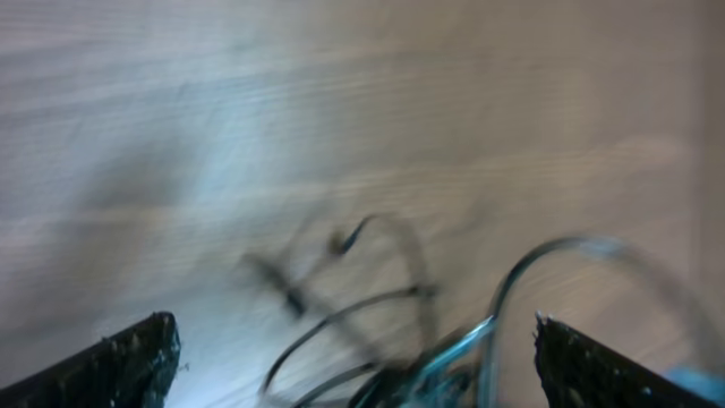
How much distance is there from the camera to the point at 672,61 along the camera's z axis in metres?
0.638

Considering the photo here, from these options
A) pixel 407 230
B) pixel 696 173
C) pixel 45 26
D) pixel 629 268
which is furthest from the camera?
pixel 696 173

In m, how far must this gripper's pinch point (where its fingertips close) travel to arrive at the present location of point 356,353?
0.302

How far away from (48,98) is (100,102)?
2.9 cm

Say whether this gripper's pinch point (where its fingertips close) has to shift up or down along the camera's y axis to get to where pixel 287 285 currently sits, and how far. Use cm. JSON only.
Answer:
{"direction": "down", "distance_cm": 4.0}

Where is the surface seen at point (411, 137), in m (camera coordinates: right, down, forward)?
(0.050, -0.070, 0.390)

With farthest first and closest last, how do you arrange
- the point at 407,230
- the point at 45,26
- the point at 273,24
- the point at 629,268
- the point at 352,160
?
the point at 629,268, the point at 407,230, the point at 352,160, the point at 273,24, the point at 45,26

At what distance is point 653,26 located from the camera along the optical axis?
0.602m

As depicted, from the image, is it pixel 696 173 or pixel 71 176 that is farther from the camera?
pixel 696 173

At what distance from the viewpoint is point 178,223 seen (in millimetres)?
291

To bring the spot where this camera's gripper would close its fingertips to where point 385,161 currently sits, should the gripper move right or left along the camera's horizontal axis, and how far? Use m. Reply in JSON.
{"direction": "right", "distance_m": 0.023}

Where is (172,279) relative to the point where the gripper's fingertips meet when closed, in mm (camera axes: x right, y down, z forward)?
(-151, 26, 195)

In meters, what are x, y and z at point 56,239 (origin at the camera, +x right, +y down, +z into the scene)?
(-0.215, 0.025, 0.255)

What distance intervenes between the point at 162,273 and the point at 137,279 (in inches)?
0.68

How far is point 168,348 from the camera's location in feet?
0.294

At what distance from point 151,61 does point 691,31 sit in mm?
847

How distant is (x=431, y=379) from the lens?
0.422 m

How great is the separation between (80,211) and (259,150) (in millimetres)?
136

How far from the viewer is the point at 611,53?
1.811 feet

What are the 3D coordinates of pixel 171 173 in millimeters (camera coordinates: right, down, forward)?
(-150, -24, 286)

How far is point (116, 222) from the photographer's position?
271 mm

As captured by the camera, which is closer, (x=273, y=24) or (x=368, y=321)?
(x=273, y=24)

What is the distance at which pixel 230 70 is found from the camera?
302 millimetres

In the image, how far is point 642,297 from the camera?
634 mm

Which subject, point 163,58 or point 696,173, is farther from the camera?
point 696,173

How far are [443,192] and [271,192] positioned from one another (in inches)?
7.60

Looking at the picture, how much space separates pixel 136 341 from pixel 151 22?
0.281m
